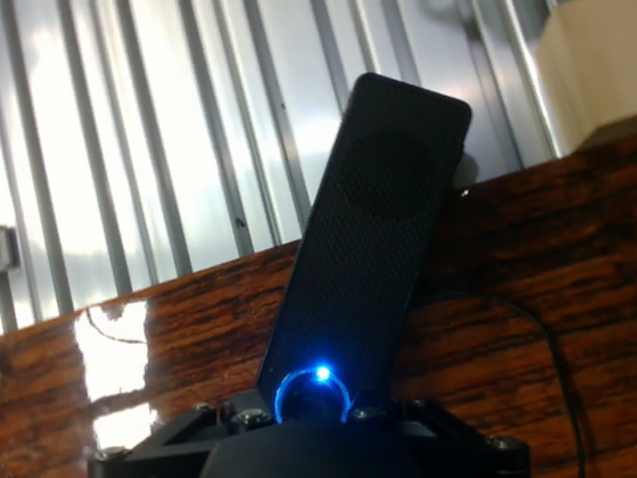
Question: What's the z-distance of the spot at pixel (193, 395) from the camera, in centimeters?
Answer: About 35.0 cm.

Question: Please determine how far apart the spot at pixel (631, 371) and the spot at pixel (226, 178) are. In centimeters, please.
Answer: About 24.5 cm.

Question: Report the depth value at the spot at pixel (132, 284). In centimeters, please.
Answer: About 36.5 cm.

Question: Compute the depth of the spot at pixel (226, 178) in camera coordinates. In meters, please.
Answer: About 0.361 m.

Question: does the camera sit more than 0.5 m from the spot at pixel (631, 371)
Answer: No.

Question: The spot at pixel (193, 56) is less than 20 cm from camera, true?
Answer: No.

